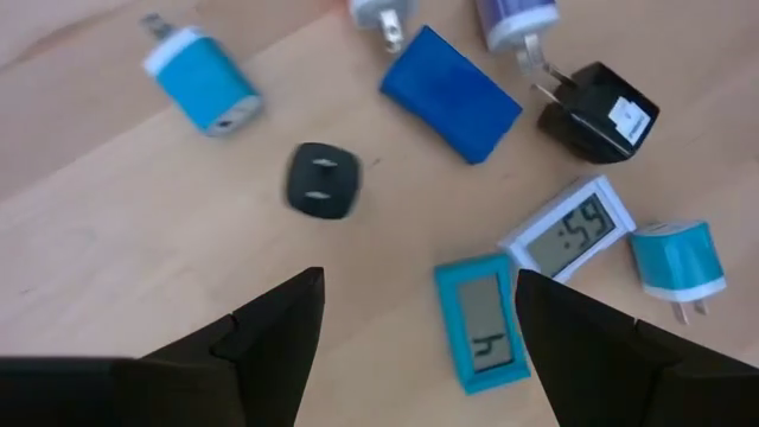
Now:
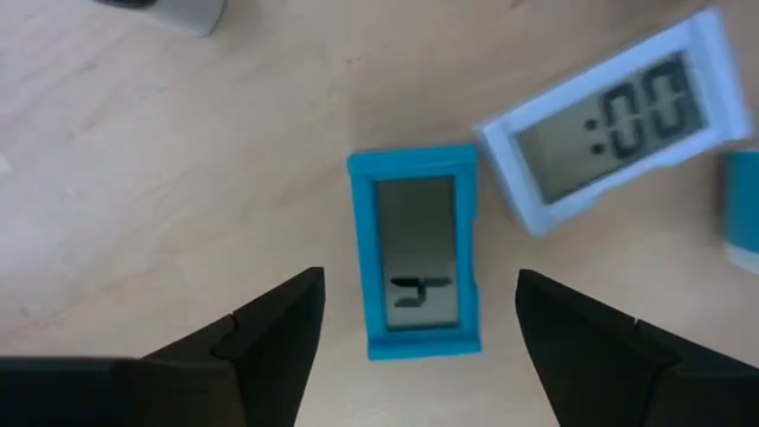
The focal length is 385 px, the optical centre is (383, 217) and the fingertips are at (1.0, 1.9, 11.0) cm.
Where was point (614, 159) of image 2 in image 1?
[577, 250]
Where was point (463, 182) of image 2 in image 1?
[502, 274]
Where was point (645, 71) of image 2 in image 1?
[580, 205]
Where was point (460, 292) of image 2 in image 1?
[511, 340]
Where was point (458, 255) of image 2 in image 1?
[506, 317]
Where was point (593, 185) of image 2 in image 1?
[570, 265]
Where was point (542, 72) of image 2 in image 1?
[527, 208]
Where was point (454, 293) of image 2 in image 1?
[507, 341]
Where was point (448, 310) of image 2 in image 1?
[506, 353]
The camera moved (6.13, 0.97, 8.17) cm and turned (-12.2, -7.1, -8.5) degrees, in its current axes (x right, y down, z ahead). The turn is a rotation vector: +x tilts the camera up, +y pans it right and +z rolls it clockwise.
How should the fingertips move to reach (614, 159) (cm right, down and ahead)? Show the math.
In image 1: (577, 250)
Lens distortion: too large to triangulate
Depth by eye ≈ 10.9 cm
Right of the camera = (x - centre x) * depth / focal length = (614 - 383) * 10.9 / 385 = 6.5 cm
Down from the camera = (y - centre y) * depth / focal length = (159 - 217) * 10.9 / 385 = -1.6 cm
From the fingertips = (right, down, depth) - fingertips = (6.5, -1.6, 10.9) - (1.0, 1.9, 11.0) = (5.5, -3.5, -0.1) cm
Between the fingers? no
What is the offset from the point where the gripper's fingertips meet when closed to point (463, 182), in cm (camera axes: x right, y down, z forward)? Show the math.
In image 1: (502, 274)
Lens distortion: small
Corrected for the turn = (502, 274) rotated by (12.2, 7.1, 8.5) degrees = (550, 214)
Disparity in x = 550 - 463 = 87 px
Pixels from centre = 550 - 383 = 167 px
Depth = (focal length * move right - pixels from centre * move ahead) / disparity = (385 * 6.13 - 167 * 8.17) / 87 = (2360.05 - 1364.39) / 87 = 995.66 / 87 = 11.4 cm
Right of the camera = (x - centre x) * depth / focal length = (463 - 383) * 11.4 / 385 = 2.4 cm
Down from the camera = (y - centre y) * depth / focal length = (182 - 217) * 11.4 / 385 = -1.0 cm
From the fingertips = (right, down, depth) - fingertips = (2.4, -1.0, 11.4) - (1.0, 1.9, 11.0) = (1.4, -2.9, 0.4) cm
Between the fingers? no
